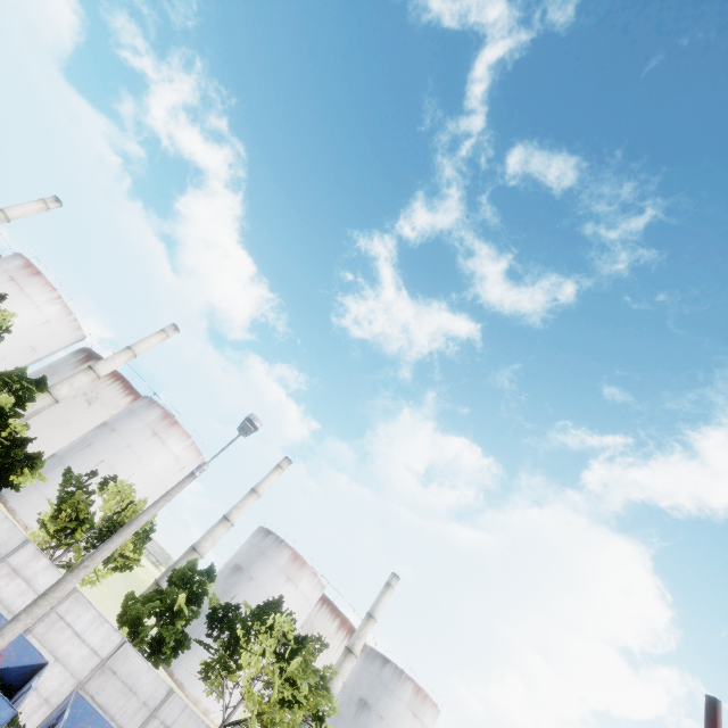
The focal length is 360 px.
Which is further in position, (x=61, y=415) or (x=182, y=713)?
(x=61, y=415)

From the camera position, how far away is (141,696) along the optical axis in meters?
15.5

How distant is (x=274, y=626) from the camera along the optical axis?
20.8 m

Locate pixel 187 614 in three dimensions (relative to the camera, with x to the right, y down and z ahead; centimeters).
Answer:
(-992, 1406, 2041)

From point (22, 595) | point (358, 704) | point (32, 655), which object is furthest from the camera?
point (358, 704)

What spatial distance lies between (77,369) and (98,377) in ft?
147

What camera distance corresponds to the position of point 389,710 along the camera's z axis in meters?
47.7

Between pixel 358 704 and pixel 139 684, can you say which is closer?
pixel 139 684

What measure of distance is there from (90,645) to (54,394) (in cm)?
3621

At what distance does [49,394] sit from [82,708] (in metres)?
39.2

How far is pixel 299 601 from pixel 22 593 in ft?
127

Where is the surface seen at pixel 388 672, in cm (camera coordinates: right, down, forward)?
(340, 4298, 5066)

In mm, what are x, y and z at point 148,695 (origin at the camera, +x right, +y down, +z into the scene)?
(-9225, 14191, 15578)

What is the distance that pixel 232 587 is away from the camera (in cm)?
4512

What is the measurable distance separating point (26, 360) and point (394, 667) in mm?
64100

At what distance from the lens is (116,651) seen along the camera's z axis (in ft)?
51.4

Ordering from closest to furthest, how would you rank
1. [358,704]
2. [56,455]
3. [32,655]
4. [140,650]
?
[32,655] → [140,650] → [56,455] → [358,704]

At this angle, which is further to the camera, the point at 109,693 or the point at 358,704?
the point at 358,704

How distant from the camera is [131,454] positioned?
4328 cm

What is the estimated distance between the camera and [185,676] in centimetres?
3891

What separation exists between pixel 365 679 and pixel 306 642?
38.8 meters

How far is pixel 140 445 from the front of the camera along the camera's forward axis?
44062 millimetres

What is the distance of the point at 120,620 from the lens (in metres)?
20.0
